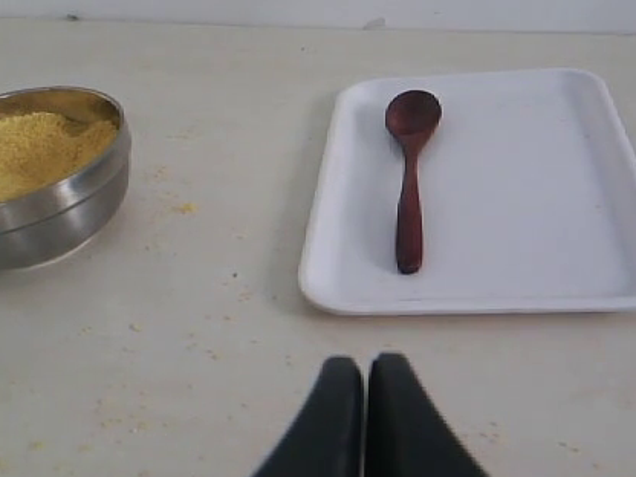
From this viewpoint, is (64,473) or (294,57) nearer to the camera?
(64,473)

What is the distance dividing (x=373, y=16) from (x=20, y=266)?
0.387m

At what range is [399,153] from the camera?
1.668 ft

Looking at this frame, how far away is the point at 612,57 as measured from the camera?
586 millimetres

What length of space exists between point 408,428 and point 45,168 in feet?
1.423

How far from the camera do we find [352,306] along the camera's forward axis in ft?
1.260

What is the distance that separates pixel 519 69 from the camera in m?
0.588

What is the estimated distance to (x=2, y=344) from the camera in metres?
0.410

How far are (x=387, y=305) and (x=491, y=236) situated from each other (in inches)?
3.37

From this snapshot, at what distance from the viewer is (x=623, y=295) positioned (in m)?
0.375

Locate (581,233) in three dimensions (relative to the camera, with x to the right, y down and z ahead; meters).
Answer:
(0.149, -0.003, 0.419)

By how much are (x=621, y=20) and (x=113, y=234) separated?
43.8 centimetres

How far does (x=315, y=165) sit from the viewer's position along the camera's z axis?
0.512 metres

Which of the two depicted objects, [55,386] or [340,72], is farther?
[340,72]

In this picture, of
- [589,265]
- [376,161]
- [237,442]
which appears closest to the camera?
[237,442]

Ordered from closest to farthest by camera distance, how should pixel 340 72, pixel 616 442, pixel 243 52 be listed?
pixel 616 442 → pixel 340 72 → pixel 243 52

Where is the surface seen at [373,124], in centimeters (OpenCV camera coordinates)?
(4.0, -8.3, 54.1)

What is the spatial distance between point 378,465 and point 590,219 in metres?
0.367

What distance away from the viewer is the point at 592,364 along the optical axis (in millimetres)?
344

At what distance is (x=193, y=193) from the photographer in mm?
503

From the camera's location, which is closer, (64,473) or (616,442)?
(616,442)

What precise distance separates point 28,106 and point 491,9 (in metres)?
0.379

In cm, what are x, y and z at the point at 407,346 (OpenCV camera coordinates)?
(4.4, 5.3, 36.8)
